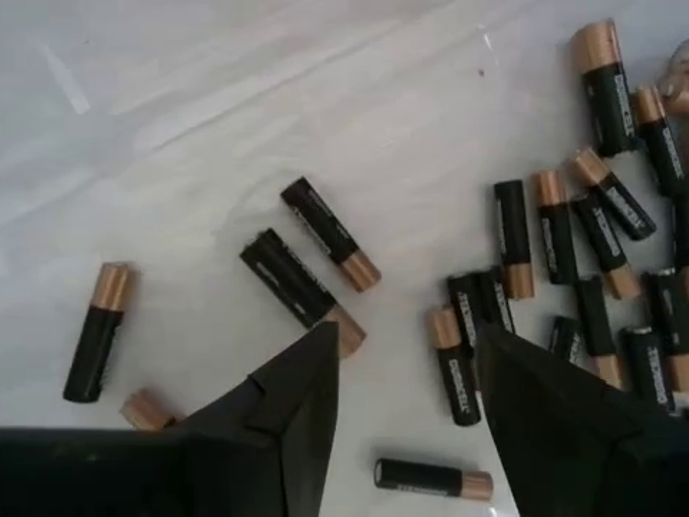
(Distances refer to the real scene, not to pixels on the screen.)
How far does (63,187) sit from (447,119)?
13.0 centimetres

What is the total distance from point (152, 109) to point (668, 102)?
0.188 meters

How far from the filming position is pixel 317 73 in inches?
6.26

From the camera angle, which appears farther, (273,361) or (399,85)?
(399,85)

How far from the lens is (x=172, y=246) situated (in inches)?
6.00

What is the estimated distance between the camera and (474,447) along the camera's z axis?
173mm

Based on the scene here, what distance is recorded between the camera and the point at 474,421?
0.538ft

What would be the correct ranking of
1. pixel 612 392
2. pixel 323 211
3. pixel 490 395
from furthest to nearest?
pixel 323 211 → pixel 490 395 → pixel 612 392

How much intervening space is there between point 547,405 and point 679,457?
25 mm

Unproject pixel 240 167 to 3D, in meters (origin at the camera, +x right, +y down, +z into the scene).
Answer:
(-0.035, -0.030, 0.156)

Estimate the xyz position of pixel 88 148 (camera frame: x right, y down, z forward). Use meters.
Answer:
(-0.081, -0.035, 0.147)

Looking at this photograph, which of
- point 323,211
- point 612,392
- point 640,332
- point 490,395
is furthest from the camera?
point 640,332

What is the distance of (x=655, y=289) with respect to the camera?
0.576 ft

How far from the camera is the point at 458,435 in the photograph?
6.75 inches

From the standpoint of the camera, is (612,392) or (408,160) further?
(408,160)

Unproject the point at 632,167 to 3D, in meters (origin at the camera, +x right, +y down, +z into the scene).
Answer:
(0.114, -0.036, 0.181)

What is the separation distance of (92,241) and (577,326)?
17.1 cm

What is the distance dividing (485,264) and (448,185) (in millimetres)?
32

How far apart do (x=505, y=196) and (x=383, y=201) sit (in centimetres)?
4.4

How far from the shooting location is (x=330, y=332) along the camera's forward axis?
10.0 cm

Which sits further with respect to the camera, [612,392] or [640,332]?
[640,332]

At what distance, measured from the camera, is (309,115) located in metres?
0.159

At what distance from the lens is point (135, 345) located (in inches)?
5.96
